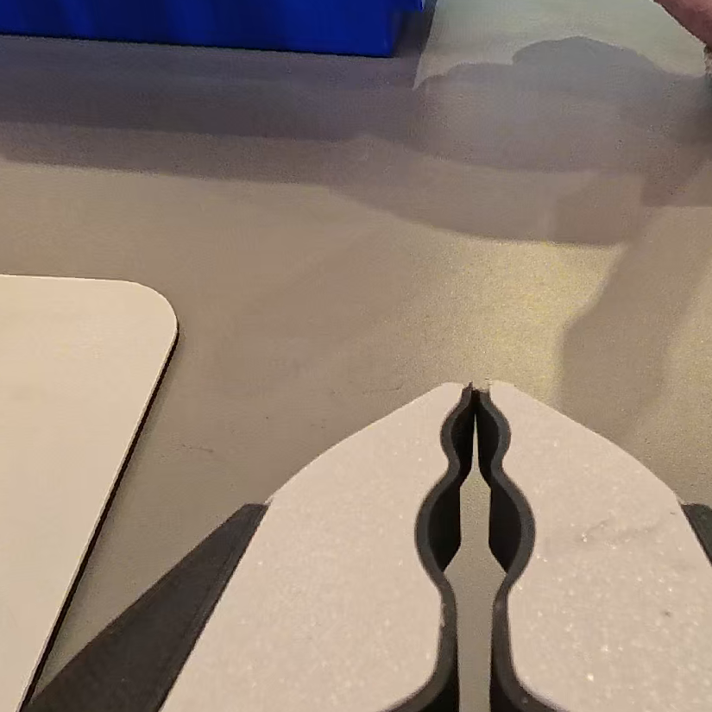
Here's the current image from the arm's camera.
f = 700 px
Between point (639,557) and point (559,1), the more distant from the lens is point (559,1).
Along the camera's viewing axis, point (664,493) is three inches out.
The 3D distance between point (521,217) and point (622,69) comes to six inches.
